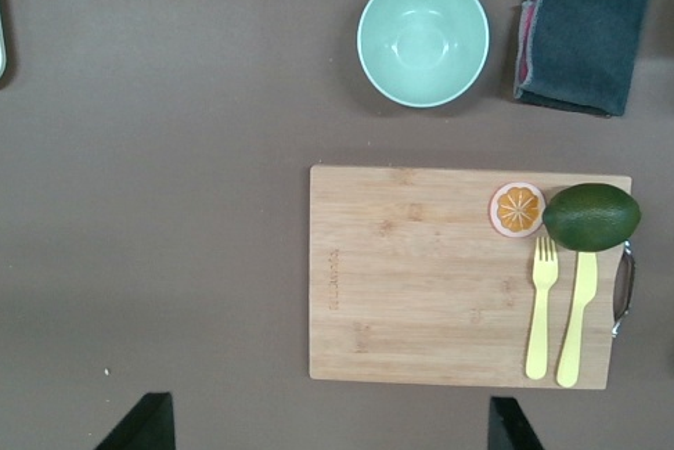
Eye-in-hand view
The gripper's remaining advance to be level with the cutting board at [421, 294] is 40 cm.
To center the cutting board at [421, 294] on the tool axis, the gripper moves 7 cm to the right and 7 cm down.
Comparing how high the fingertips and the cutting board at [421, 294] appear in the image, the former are lower.
